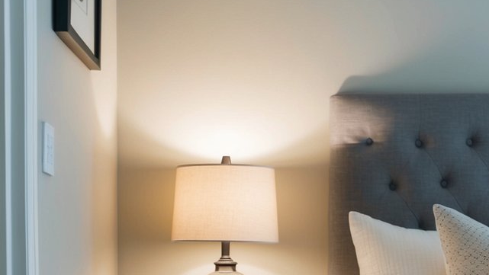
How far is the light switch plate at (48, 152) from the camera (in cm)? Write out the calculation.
Edges: (48, 122), (48, 175)
Real size ≈ 13.0 cm
Apparent size = 175 - 122 = 53 px
Focal length ≈ 780 px
Depth = focal length * real size / apparent size = 780 * 13.0 / 53 = 191.3 cm
